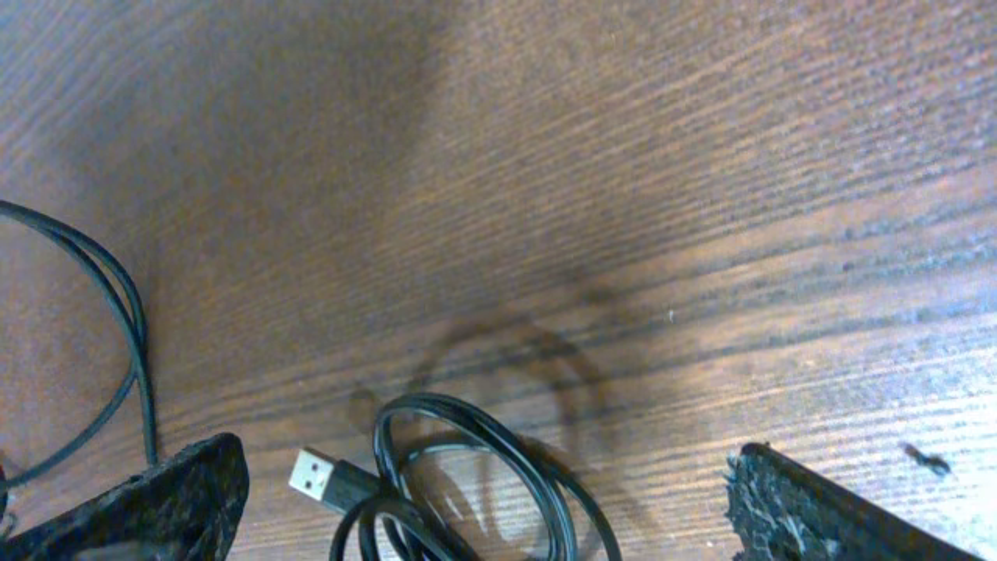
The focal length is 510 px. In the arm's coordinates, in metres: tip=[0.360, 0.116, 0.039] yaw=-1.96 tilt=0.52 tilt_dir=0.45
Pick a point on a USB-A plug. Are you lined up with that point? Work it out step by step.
USB-A plug: at (331, 480)
Spot straight below the gripper: (562, 394)
Gap right in the picture ≈ -0.077 m
Gap up in the picture ≈ -0.038 m
Picture right, in the arm's axes = (cos(yaw), sin(yaw)) = (cos(-1.96), sin(-1.96)) = (-0.379, -0.925)
Picture up, in the arm's axes = (-sin(yaw), cos(yaw)) = (0.925, -0.379)
Move = gap right · picture right + gap up · picture up = -0.077 · (-0.379, -0.925) + (-0.038) · (0.925, -0.379) = (-0.006, 0.086) m
New position = tip + move = (0.360, 0.116) + (-0.006, 0.086) = (0.354, 0.202) m
Length of the move = √((-0.006)² + 0.086²) = 0.086 m
Lined up (within 0.02 m)? 0.086 ≥ 0.02, so no
